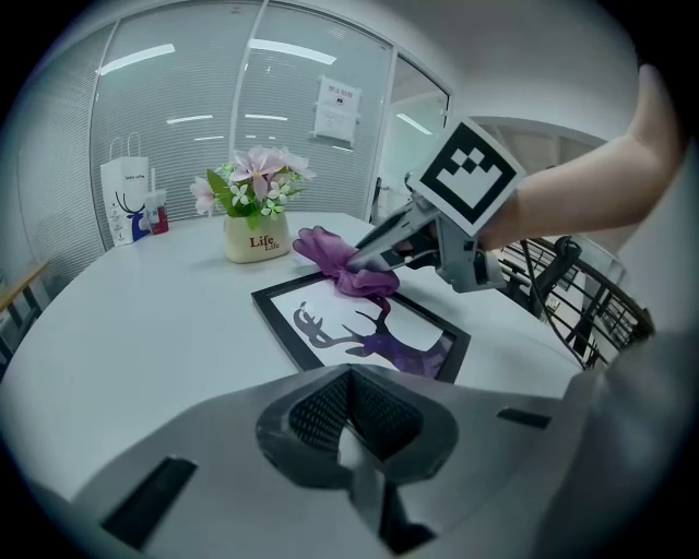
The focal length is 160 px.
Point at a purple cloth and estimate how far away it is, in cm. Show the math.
Location: (317, 244)
Opposite edges: (298, 236), (386, 295)
Size in the image = √((386 − 298)² + (295 − 236)²) = 106 px
Physical size ≈ 14.0 cm
Depth = focal length × physical size / size in the image = 160 × 14.0 / 106 = 21.1 cm
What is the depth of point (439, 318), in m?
0.176
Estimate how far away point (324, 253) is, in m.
0.207
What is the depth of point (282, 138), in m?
0.827
